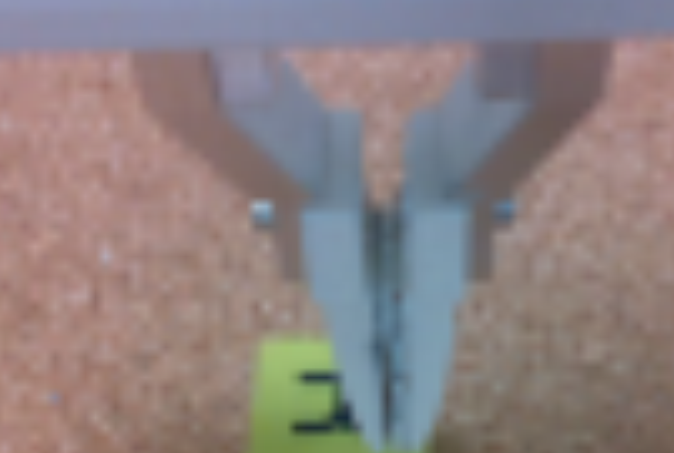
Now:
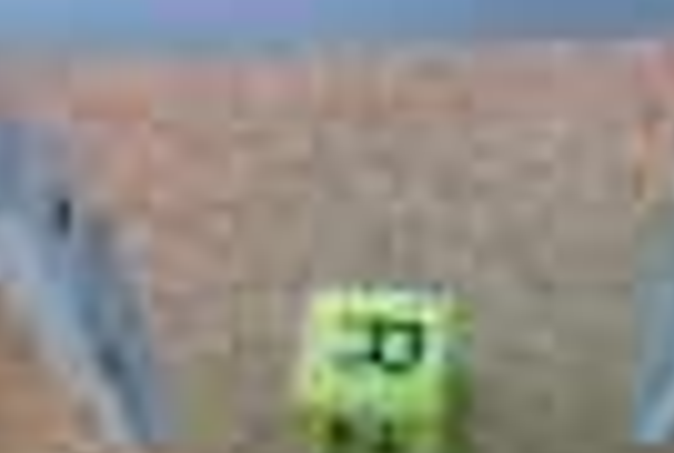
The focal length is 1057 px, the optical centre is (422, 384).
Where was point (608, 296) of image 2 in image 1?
[613, 332]
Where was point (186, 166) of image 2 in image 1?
[122, 212]
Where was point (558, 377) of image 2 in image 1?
[561, 430]
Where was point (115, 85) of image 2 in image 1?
[41, 128]
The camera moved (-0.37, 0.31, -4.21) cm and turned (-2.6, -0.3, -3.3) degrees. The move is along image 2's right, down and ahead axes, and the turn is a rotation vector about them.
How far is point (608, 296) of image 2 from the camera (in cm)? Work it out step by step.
Match in image 1: (613, 332)
Lens distortion: small
With the camera's turn undone = (613, 332) rotated by (2.6, 0.3, 3.3) degrees = (623, 295)
Parallax in x = 623 - 608 = 15 px
Pixels from centre = 623 - 422 = 201 px
Depth = (focal length * move right - pixels from centre * move ahead) / parallax = (1057 * (-0.37) - 201 * (-4.21)) / 15 = (-391.09 - (-846.21)) / 15 = 455.12 / 15 = 30.3 cm
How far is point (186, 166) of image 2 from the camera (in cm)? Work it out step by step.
Match in image 1: (122, 212)
Lens distortion: small
With the camera's turn undone = (122, 212) rotated by (2.6, 0.3, 3.3) degrees = (137, 146)
Parallax in x = 137 - 186 = -49 px
Pixels from centre = 137 - 422 = -285 px
Depth = (focal length * move right - pixels from centre * move ahead) / parallax = (1057 * (-0.37) - (-285) * (-4.21)) / (-49) = (-391.09 - 1199.85) / (-49) = -1590.94 / (-49) = 32.5 cm
